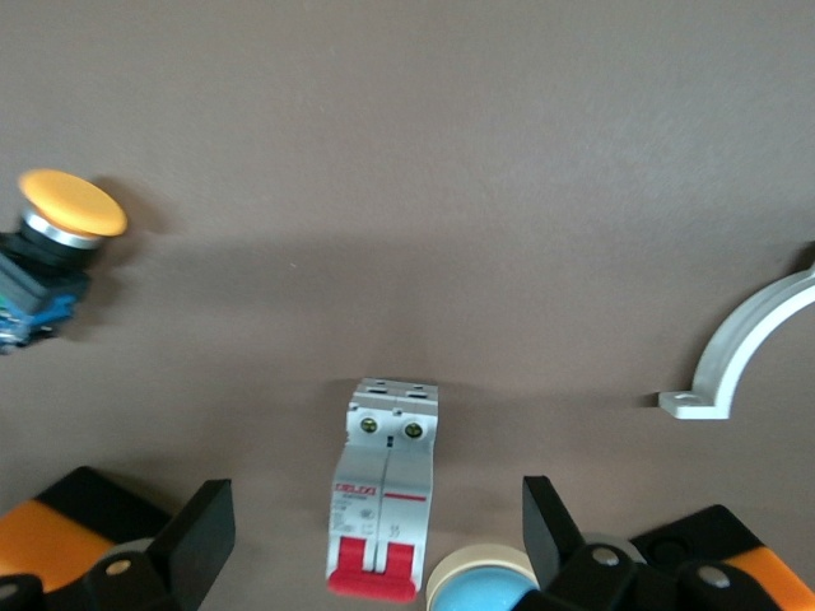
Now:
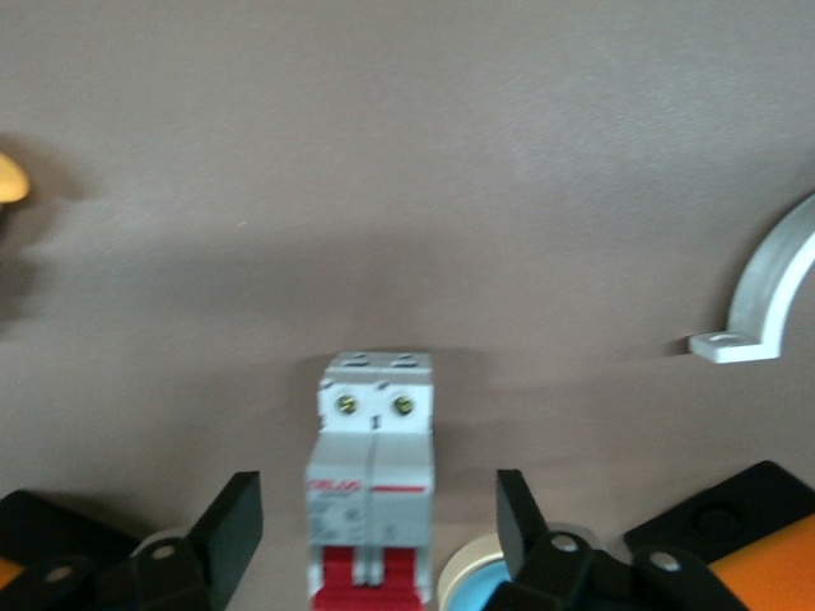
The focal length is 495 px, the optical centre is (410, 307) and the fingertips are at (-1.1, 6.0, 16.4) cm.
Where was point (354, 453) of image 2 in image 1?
[372, 464]
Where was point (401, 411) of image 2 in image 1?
[412, 434]
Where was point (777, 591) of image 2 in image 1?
out of view
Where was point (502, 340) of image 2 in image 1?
[500, 381]
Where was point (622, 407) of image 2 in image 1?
[597, 447]
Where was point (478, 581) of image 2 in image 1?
[464, 581]
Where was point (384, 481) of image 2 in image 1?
[394, 489]
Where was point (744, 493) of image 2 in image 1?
[694, 530]
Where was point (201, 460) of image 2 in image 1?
[238, 456]
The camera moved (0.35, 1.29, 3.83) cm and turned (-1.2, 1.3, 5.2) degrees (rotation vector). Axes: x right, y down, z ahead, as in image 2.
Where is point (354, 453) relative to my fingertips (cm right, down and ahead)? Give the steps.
In image 1: (372, 464)
Lens distortion: small
With the camera's turn undone = (372, 464) rotated by (1.2, -1.3, -5.2) degrees = (375, 456)
Shift in x = 375 - 354 = 21 px
Pixels from centre = 375 - 410 = -35 px
Depth = (focal length * move right - pixels from centre * move ahead) / shift = (495 * 0.35 - (-35) * 3.83) / 21 = (173.25 - (-134.05)) / 21 = 307.3 / 21 = 14.6 cm
Right of the camera = (x - centre x) * depth / focal length = (354 - 410) * 14.6 / 495 = -1.7 cm
Down from the camera = (y - centre y) * depth / focal length = (453 - 307) * 14.6 / 495 = 4.3 cm
From the fingertips = (right, down, depth) - fingertips = (-1.7, 4.3, 14.6) - (-1.1, 6.0, 16.4) = (-0.6, -1.7, -1.8) cm
Would the fingertips close on that exact spot? no
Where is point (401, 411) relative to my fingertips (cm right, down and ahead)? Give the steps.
In image 1: (412, 434)
Lens distortion: small
With the camera's turn undone = (412, 434) rotated by (1.2, -1.3, -5.2) degrees = (412, 423)
Shift in y = 423 - 411 = 12 px
Pixels from centre = 423 - 307 = 116 px
Depth = (focal length * move down - pixels from centre * move ahead) / shift = (495 * 1.29 - 116 * 3.83) / 12 = (638.55 - 444.28) / 12 = 194.27 / 12 = 16.2 cm
Right of the camera = (x - centre x) * depth / focal length = (401 - 410) * 16.2 / 495 = -0.3 cm
Down from the camera = (y - centre y) * depth / focal length = (411 - 307) * 16.2 / 495 = 3.4 cm
From the fingertips = (right, down, depth) - fingertips = (-0.3, 3.4, 16.2) - (-1.1, 6.0, 16.4) = (0.8, -2.6, -0.2) cm
Would the fingertips close on that exact spot? no
